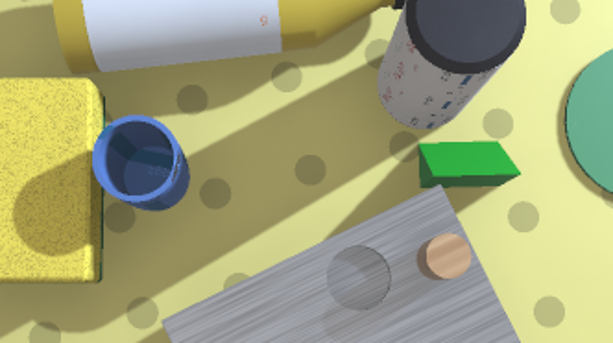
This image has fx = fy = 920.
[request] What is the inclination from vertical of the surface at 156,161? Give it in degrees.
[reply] 90
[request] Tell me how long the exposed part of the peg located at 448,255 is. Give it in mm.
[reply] 32
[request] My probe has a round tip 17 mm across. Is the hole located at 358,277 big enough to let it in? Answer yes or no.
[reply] yes
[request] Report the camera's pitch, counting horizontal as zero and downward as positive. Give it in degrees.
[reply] 82
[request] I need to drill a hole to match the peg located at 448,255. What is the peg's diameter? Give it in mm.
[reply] 21
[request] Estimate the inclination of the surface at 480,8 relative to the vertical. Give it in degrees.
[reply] 90
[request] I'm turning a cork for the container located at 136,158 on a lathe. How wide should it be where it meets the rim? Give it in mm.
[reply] 37
